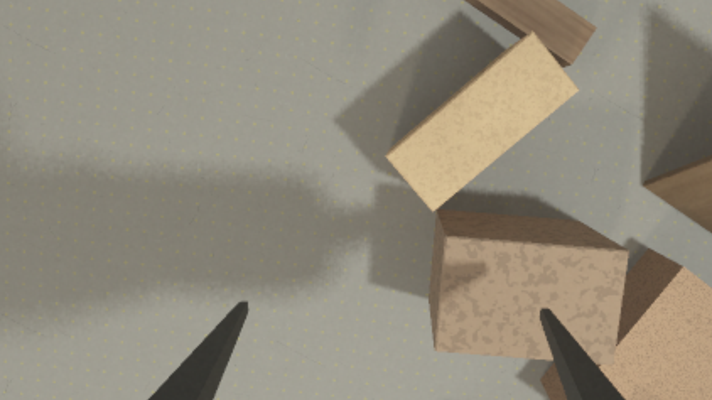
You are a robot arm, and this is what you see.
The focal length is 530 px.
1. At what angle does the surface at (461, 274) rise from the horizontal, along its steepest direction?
0°.
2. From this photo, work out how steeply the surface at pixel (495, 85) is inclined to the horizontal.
0°.
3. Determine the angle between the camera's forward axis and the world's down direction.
10°.
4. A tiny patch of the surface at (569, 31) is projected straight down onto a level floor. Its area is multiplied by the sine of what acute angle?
90°.
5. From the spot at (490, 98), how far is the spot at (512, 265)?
70 millimeters.
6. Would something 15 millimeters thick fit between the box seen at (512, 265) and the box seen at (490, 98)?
Nope.
